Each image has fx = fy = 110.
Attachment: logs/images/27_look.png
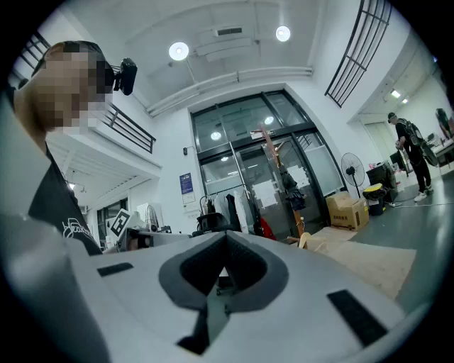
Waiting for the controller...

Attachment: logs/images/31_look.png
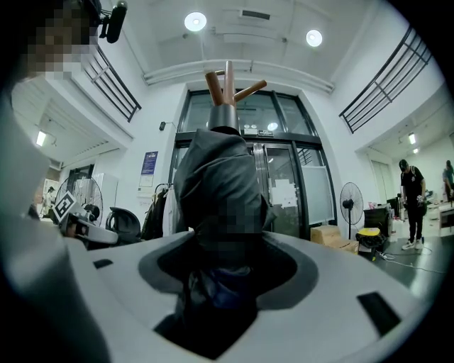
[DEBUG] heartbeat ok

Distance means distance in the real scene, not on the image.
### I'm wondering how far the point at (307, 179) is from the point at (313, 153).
roughly 83 cm

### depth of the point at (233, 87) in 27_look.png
Roughly 276 cm.

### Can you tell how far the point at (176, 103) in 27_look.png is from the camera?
It's about 267 cm away.

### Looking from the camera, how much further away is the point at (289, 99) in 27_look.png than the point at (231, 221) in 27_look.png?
About 117 cm further away.

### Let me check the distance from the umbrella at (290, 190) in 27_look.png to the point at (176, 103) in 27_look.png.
Roughly 371 cm in a straight line.

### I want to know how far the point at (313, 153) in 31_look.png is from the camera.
218 cm from the camera.

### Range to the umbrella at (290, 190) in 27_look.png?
Roughly 55 cm.

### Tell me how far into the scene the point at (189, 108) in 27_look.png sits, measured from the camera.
That's 292 cm.

